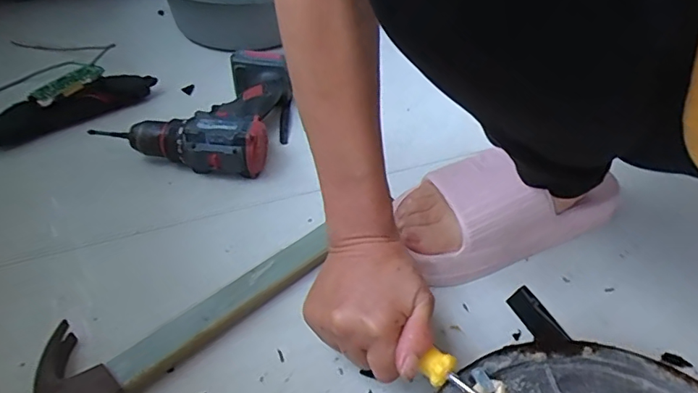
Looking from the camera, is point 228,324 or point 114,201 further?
point 114,201

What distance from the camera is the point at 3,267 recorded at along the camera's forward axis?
0.444m

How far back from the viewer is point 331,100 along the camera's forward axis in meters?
0.334

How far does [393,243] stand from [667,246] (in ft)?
1.036

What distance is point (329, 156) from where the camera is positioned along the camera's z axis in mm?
348

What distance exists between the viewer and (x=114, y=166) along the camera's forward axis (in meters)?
0.555

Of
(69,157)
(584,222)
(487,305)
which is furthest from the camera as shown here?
(69,157)

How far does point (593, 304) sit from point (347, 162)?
0.273m

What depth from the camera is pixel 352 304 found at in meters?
0.335

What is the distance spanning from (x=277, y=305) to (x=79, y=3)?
738mm

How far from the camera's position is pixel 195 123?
533mm

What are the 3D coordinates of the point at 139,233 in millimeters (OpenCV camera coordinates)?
(-203, 36, 487)

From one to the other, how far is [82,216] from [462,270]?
36.8 cm

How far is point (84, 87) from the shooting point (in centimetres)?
61.1

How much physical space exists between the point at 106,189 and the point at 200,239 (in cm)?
12.6

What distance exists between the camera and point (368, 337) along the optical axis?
0.328 metres

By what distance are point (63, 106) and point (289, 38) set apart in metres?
0.399

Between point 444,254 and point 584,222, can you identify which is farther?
point 584,222

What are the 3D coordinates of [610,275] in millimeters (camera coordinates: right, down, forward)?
(248, 75, 472)

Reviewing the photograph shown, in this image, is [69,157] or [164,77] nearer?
[69,157]

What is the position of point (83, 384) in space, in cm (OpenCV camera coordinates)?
(-18.1, 12.8, 34.3)

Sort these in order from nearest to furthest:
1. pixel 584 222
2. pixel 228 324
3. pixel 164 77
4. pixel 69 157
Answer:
pixel 228 324, pixel 584 222, pixel 69 157, pixel 164 77

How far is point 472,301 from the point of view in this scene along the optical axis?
0.446 meters
